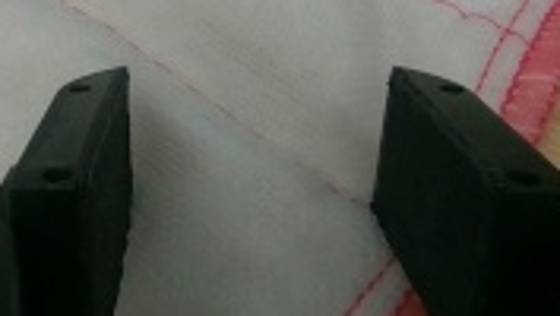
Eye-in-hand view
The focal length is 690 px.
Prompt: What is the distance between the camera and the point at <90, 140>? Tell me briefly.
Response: Close to 7.5 cm.

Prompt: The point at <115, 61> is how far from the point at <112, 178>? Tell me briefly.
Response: About 4.4 cm apart.

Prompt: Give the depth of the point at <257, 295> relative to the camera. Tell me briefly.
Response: Close to 9.3 cm.

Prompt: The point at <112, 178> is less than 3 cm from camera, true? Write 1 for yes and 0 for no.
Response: 0

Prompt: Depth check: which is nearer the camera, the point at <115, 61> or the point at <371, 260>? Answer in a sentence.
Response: The point at <371, 260> sits closer.

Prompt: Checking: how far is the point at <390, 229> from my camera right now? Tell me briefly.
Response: Somewhere near 9.5 cm.

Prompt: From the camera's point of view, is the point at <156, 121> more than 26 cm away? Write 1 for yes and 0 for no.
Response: 0

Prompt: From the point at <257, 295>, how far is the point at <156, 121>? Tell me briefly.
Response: Approximately 3.6 cm.

